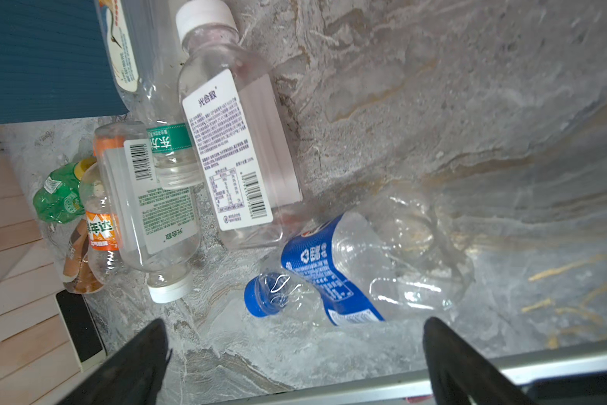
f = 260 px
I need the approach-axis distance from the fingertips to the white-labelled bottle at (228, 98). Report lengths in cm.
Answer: 10.7 cm
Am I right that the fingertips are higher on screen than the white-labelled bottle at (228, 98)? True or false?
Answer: false
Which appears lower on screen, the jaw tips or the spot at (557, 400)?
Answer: the spot at (557, 400)
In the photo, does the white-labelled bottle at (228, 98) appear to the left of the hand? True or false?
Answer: true
